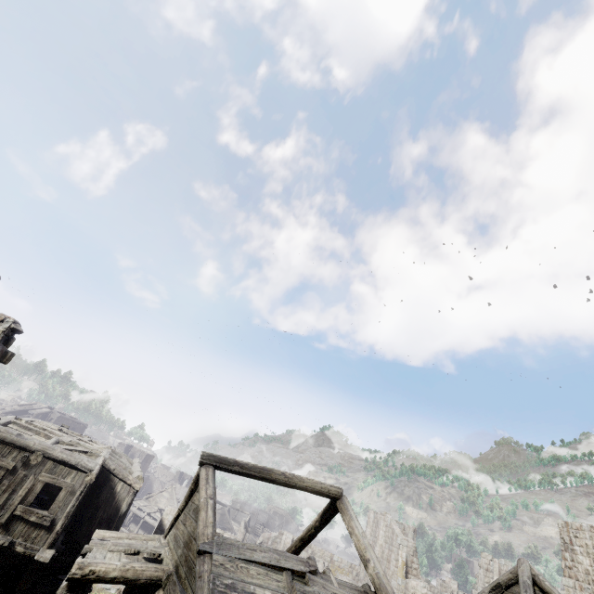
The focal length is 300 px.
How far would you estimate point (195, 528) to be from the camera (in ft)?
25.5

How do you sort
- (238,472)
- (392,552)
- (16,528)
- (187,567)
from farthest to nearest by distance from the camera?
(392,552)
(16,528)
(238,472)
(187,567)

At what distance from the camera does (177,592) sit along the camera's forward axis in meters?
6.51

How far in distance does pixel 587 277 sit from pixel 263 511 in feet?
294

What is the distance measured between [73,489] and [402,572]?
30114mm

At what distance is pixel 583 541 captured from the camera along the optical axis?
1742cm

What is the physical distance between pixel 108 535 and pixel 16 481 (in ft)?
14.7

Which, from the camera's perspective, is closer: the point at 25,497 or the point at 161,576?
the point at 161,576

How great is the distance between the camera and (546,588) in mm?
11492

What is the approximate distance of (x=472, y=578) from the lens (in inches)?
2277

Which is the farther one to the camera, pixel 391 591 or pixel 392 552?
pixel 392 552

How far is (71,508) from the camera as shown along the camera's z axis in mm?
12227

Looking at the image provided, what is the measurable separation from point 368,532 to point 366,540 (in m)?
37.2

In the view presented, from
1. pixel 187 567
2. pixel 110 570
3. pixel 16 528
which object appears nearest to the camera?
pixel 187 567

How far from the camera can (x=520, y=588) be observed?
37.3 ft

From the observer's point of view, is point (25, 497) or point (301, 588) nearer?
point (301, 588)

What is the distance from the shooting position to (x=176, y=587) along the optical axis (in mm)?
6840

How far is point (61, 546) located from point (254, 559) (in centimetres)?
1148

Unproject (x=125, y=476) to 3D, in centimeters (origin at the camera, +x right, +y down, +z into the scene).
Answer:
(-878, 921, 1523)

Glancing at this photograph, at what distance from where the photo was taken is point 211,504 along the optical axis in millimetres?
7820

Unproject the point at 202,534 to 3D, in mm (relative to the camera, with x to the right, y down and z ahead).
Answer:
(-2171, 5464, 6844)

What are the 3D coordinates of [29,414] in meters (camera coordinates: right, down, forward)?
(-48.37, 21.21, 53.66)

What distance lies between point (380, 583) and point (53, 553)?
40.4 feet
